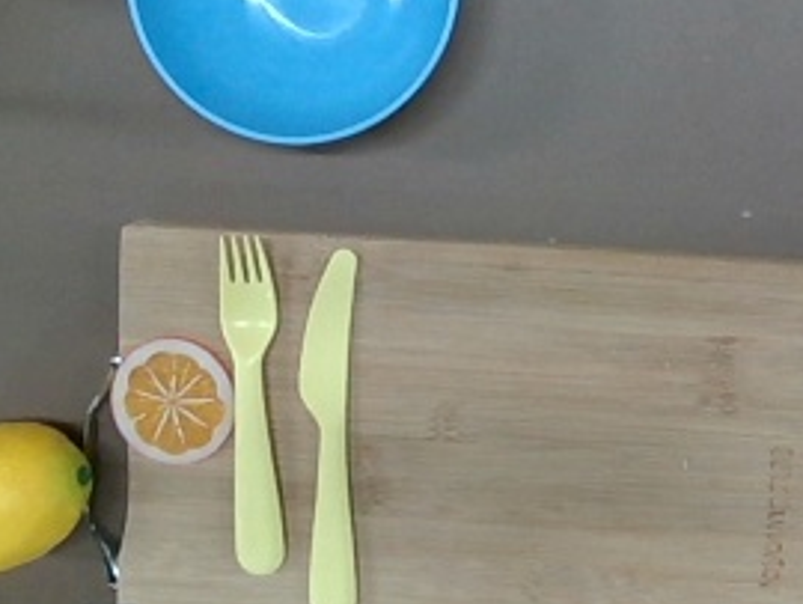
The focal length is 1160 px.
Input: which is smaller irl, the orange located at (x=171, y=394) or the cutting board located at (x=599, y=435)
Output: orange
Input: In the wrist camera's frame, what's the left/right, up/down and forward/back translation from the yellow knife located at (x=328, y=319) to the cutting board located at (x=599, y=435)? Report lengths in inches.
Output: right by 4.8, down by 2.1, forward by 0.2
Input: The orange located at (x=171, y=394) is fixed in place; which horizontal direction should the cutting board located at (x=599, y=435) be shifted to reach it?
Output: left
